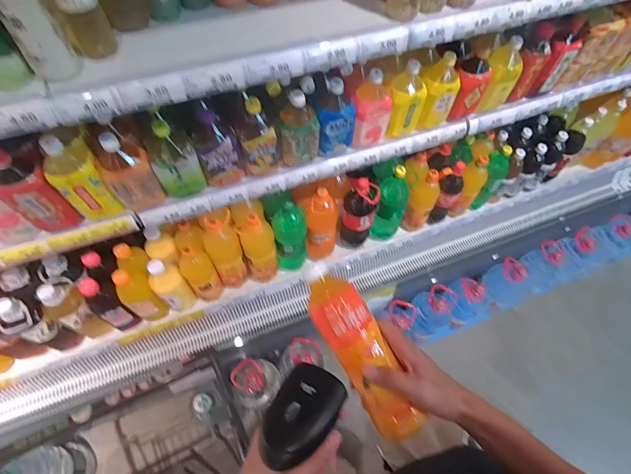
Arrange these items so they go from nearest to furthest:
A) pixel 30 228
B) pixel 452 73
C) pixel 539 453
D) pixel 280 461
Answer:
pixel 280 461 < pixel 539 453 < pixel 30 228 < pixel 452 73

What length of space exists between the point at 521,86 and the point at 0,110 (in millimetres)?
1141

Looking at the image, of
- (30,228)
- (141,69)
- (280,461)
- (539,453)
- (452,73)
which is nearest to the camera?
(280,461)

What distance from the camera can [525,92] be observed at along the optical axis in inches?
38.43

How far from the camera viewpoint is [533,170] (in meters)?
1.225

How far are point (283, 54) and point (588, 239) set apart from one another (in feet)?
4.496

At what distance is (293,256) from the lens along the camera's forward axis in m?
1.096

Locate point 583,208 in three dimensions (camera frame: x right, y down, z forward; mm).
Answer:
(1084, -113, 1403)

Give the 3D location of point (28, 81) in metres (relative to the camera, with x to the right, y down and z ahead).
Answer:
(-0.454, -0.245, 0.556)

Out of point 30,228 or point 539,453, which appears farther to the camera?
point 30,228

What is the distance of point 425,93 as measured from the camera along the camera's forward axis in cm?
84.0

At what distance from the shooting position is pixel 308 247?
1138 millimetres

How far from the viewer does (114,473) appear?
1183 mm

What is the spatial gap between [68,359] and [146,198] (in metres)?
0.616

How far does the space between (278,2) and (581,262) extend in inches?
58.79

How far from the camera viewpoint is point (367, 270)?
48.70 inches

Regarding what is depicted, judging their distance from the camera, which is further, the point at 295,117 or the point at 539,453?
the point at 295,117

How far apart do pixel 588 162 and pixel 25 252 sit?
1.878m

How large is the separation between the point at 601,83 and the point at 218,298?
4.481ft

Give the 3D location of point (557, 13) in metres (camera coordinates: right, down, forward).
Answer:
(0.517, -0.477, 0.748)

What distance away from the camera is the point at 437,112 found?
0.901 meters

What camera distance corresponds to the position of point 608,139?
1315 millimetres

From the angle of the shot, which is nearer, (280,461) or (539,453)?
(280,461)
